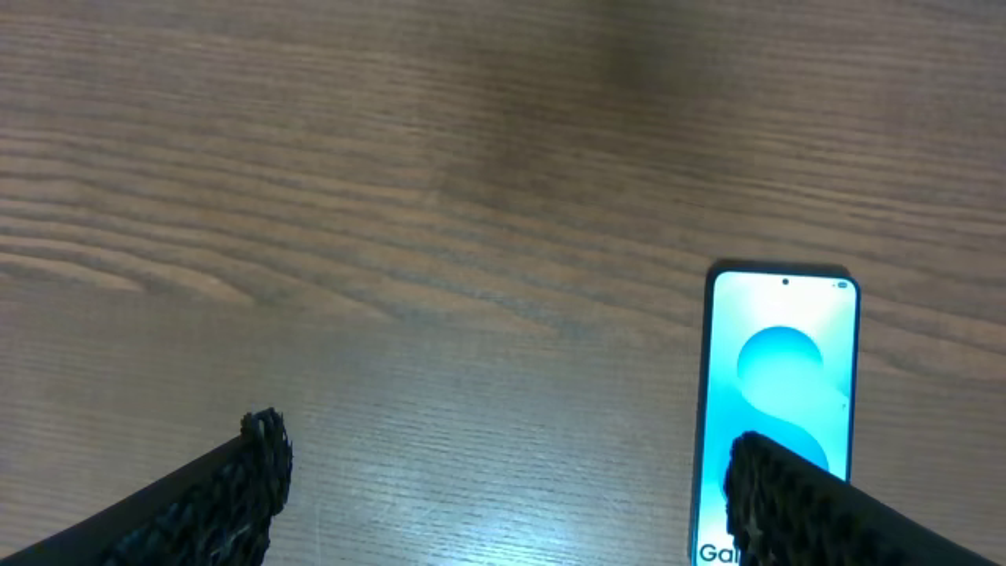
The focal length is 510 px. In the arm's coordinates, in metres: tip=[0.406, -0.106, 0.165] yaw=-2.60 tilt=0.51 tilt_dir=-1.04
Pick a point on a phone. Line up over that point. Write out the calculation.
Phone: at (780, 327)
Where the gripper would land: (503, 365)
Error right in the image ≈ 0.140 m
Error up in the image ≈ 0.022 m
Image right, in the arm's axes = (cos(yaw), sin(yaw)) = (cos(-2.60), sin(-2.60)) = (-0.857, -0.516)
Image up, in the arm's axes = (-sin(yaw), cos(yaw)) = (0.516, -0.857)
Move = error right × image right + error up × image up = 0.140 × (-0.857, -0.516) + 0.022 × (0.516, -0.857) = (-0.109, -0.091) m
New position = tip + move = (0.406, -0.106) + (-0.109, -0.091) = (0.297, -0.197) m
Length of the move = √((-0.109)² + (-0.091)²) = 0.142 m
Lined up already (within 0.02 m)? 0.142 ≥ 0.02, so no
